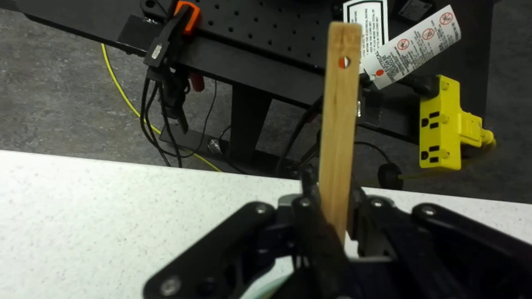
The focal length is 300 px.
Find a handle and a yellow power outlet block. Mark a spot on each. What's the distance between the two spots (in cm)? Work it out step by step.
Handle: at (339, 124), depth ≈ 13.2 cm
Yellow power outlet block: at (440, 124), depth ≈ 33.6 cm
Gap in the image plane ≈ 16.0 cm
Depth gap = 33.6 - 13.2 = 20.4 cm
Straight-line distance = √(gap in the image plane² + depth gap²) = √(16.0² + 20.4²) = 25.9 cm
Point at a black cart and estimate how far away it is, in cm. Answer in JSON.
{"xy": [266, 62], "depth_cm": 37.8}
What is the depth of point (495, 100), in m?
1.411
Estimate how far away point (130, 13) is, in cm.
37.0
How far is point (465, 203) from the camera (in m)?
0.331
